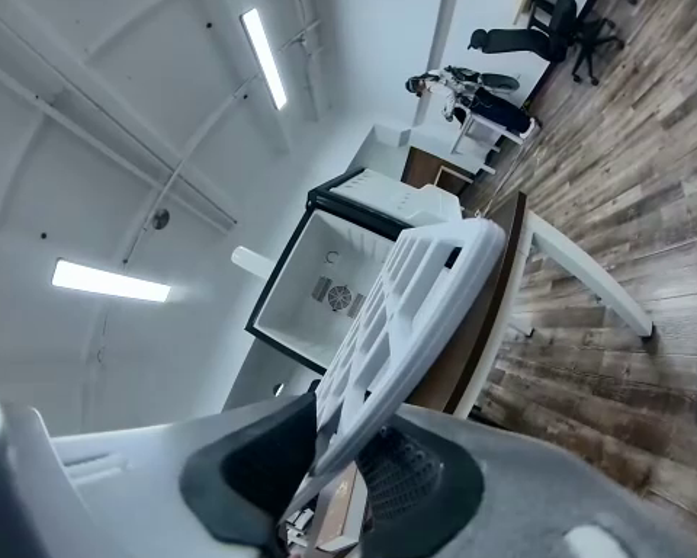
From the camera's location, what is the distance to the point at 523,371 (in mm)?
991

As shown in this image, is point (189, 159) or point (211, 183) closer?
point (189, 159)

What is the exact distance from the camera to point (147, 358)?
2.28 m

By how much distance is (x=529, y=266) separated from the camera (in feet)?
4.38

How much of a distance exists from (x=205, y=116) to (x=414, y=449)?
9.741ft

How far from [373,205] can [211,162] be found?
104.23 inches

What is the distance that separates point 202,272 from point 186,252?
18.45 inches

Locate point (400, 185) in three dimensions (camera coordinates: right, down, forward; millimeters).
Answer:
(196, -354, 789)

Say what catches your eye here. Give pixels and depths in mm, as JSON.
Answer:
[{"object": "shelf", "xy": [408, 305], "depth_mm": 86}]

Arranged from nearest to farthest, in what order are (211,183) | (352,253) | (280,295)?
(280,295)
(352,253)
(211,183)

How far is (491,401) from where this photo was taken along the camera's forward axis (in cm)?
110.9

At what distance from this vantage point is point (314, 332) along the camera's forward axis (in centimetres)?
74.3

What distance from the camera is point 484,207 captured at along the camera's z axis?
2893 millimetres

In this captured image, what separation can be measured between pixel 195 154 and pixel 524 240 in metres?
2.89

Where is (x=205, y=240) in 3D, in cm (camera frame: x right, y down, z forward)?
(-199.8, -56.0, 271.1)

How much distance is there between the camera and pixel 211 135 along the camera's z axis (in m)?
2.01

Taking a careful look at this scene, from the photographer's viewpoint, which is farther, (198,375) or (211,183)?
(198,375)

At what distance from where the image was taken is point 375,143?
3.80 meters
